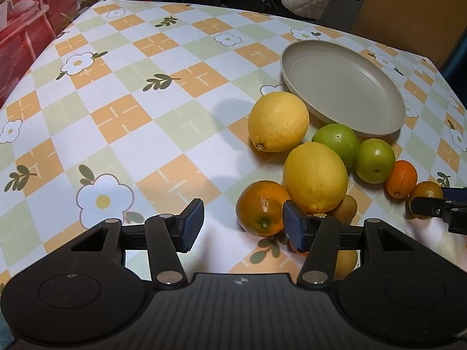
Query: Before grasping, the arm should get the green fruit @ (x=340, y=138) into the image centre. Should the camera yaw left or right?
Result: right
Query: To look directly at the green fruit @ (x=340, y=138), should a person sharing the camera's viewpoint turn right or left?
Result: right
